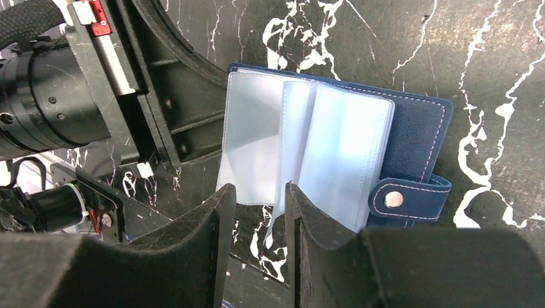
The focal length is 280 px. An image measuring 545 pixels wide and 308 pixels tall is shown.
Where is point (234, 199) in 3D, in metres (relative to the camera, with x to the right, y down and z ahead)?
(-0.021, 0.023, 0.153)

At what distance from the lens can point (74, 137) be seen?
0.530 feet

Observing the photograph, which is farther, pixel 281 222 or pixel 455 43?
pixel 281 222

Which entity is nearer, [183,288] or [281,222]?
[183,288]

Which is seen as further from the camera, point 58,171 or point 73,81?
point 58,171

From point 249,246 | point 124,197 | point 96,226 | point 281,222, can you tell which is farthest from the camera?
point 96,226

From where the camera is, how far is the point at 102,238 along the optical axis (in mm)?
429

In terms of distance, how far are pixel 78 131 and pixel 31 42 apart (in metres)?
0.054

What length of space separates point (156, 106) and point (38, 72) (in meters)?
0.062

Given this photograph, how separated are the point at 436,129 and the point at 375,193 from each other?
1.84 inches

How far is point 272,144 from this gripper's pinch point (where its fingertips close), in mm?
44

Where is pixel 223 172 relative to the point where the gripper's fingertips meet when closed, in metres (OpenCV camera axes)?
(-0.026, -0.007, 0.038)

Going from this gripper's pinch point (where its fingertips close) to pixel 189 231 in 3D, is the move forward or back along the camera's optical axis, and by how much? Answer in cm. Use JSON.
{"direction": "back", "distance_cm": 6.8}

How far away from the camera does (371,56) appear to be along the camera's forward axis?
0.170 meters

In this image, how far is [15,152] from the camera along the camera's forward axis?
16.1cm

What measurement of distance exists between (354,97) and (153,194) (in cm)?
27.1

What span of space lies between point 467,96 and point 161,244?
0.538ft

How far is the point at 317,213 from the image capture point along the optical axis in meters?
0.098

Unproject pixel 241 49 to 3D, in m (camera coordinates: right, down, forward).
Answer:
(-0.024, -0.085, 0.218)

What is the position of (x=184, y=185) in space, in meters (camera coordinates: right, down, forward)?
(-0.094, 0.030, 0.294)

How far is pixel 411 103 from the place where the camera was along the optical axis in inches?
5.78

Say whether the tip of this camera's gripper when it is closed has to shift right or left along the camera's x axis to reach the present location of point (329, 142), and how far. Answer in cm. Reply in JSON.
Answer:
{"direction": "right", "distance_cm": 4.0}

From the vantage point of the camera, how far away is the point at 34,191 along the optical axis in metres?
0.523

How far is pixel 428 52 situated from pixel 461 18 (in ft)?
0.068

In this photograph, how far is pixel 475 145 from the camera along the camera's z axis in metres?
0.151

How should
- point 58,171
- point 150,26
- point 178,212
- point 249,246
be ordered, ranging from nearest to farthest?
point 150,26
point 249,246
point 178,212
point 58,171

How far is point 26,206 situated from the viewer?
353 millimetres
